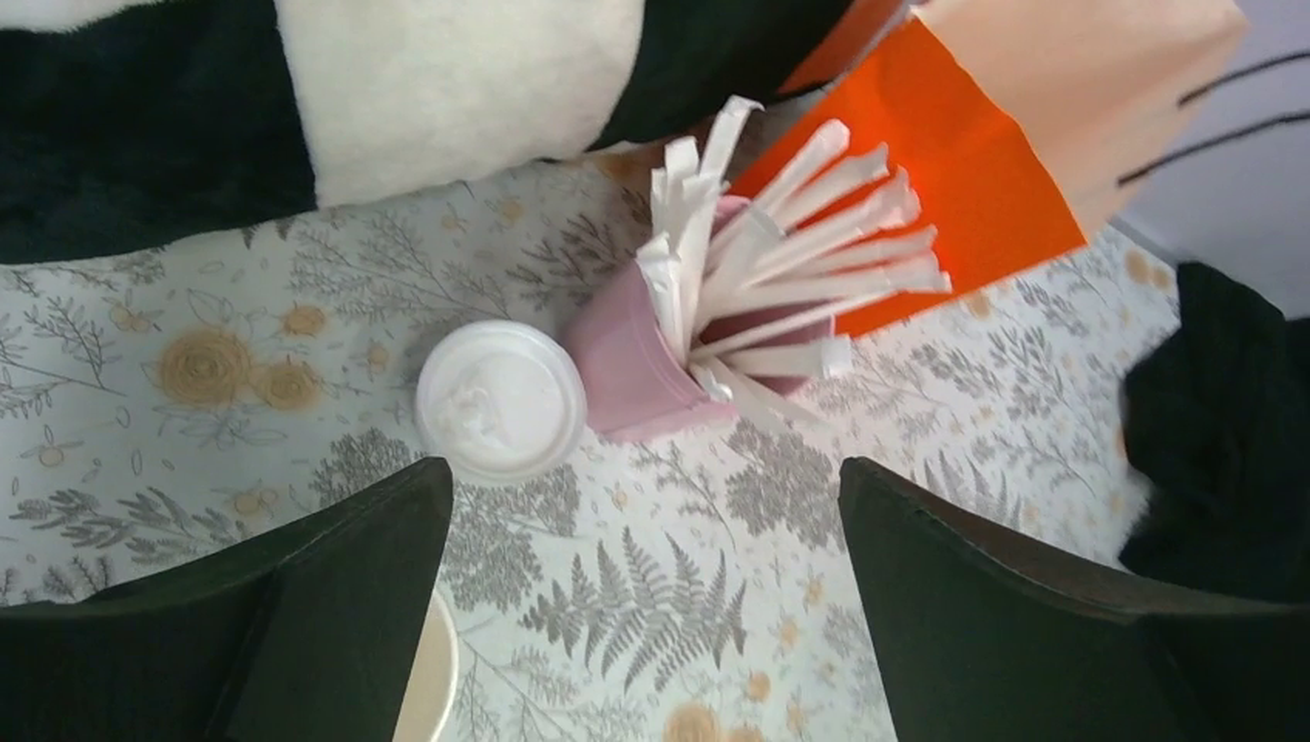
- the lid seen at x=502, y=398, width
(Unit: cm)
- Approx. 9.3 cm.
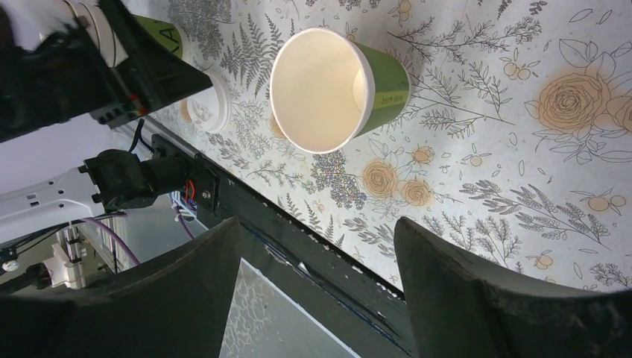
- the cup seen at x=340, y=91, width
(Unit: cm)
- Approx. 10.1 cm.
